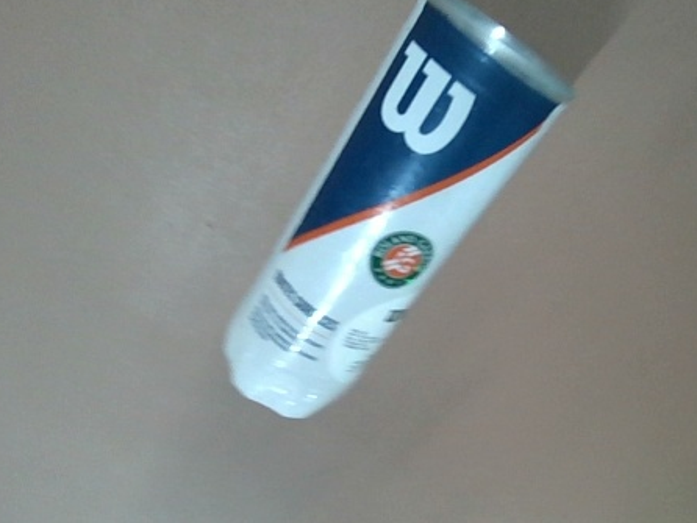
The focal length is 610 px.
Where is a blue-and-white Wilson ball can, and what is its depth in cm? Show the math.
Location: (378, 230)
Edges: (321, 175), (445, 259)
Size in pixels = sqrt((445 - 321)^2 + (259 - 175)^2) = 150 px
Actual size ≈ 6.6 cm
Distance from the camera = focal length * actual size / size in pixels = 610 * 6.6 / 150 = 26.8 cm
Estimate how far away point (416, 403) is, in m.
0.399
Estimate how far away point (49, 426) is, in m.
0.441
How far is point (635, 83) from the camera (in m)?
0.283
